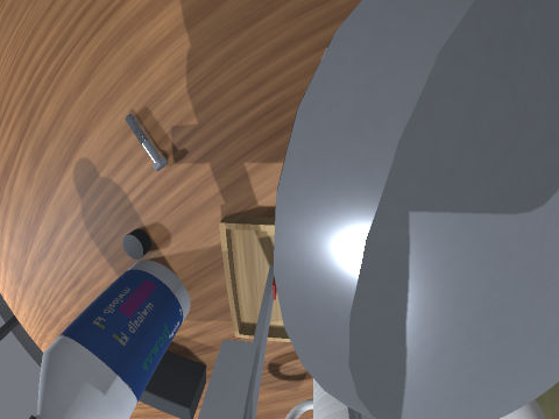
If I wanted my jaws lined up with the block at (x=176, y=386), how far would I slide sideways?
It's 11.2cm to the left.
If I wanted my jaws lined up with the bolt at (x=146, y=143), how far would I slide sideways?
It's 9.7cm to the left.
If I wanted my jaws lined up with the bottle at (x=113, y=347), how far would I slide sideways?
It's 9.9cm to the left.
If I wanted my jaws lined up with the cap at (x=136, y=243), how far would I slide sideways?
It's 11.6cm to the left.
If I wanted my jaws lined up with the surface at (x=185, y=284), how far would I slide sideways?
It's 8.8cm to the left.
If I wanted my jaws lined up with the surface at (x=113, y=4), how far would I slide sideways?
It's 14.1cm to the left.
